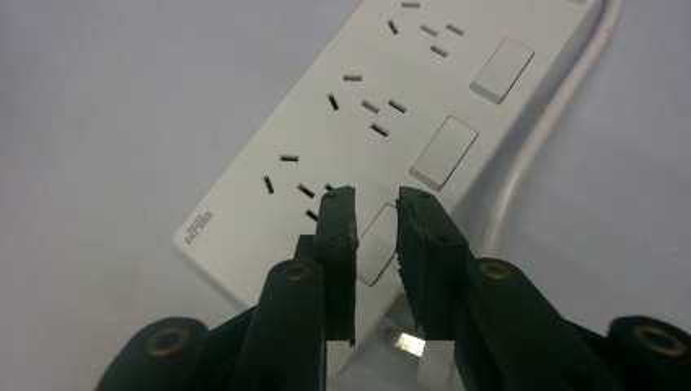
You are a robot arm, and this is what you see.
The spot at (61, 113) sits 19.4 cm from the camera.
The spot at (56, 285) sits 17.0 cm from the camera.
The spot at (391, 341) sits 14.3 cm from the camera.
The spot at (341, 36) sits 15.9 cm from the camera.
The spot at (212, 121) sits 18.3 cm from the camera.
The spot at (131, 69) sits 19.6 cm from the camera.
